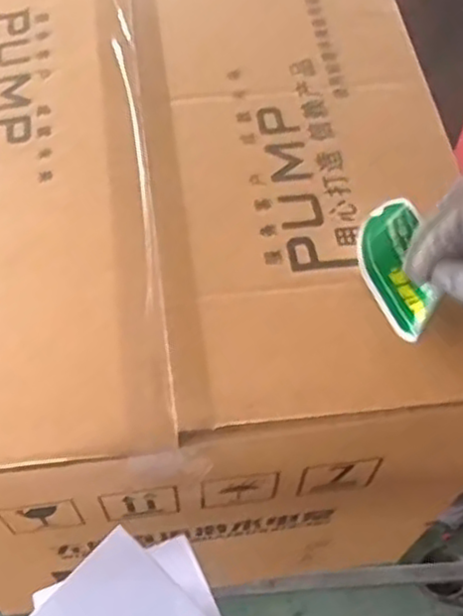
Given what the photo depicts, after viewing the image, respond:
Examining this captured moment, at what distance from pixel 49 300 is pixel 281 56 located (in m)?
0.237

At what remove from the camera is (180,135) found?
45.3 cm

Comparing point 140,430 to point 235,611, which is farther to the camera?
point 235,611

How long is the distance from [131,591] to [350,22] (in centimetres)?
40.5

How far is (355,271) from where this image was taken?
0.400 m

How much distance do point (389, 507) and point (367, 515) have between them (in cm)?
1.8

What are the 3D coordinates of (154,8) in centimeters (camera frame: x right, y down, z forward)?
(-5.6, -20.8, 52.1)

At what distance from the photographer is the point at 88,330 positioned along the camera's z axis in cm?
37.8

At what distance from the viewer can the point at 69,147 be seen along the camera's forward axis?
44.8 centimetres

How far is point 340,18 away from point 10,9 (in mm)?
234

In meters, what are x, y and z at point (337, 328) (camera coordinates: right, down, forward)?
(0.055, 0.013, 0.382)

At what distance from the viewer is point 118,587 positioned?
32.1cm

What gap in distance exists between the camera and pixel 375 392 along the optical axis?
36.2cm

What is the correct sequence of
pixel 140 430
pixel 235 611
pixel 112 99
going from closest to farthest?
pixel 140 430 → pixel 112 99 → pixel 235 611

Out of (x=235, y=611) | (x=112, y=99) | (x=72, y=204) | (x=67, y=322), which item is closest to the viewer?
(x=67, y=322)

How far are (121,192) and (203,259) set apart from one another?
7.0 centimetres

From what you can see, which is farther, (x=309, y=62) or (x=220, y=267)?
(x=309, y=62)

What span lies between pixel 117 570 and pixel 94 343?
120 millimetres

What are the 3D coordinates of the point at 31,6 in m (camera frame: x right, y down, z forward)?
(-0.145, -0.213, 0.521)

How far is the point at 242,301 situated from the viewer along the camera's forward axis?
38.7 cm

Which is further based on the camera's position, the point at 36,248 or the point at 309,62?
the point at 309,62

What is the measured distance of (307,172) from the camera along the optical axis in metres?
0.441

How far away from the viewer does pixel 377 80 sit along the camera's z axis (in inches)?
19.26
